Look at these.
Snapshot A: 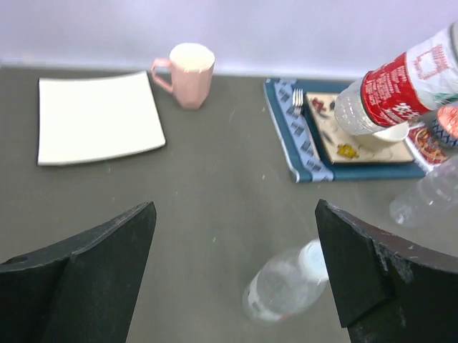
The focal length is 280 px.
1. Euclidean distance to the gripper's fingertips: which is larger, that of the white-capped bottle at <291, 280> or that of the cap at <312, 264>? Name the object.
the white-capped bottle
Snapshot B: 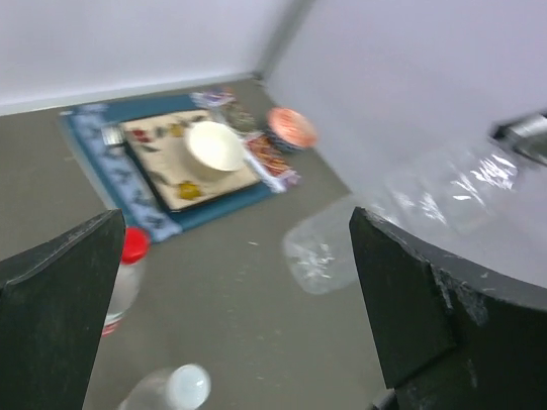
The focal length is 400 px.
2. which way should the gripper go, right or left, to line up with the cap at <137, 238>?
left
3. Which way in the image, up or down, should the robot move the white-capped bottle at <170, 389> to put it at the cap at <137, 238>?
up
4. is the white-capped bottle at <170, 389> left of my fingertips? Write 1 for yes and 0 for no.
1
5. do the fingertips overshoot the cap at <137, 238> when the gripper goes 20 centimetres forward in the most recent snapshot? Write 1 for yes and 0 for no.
1
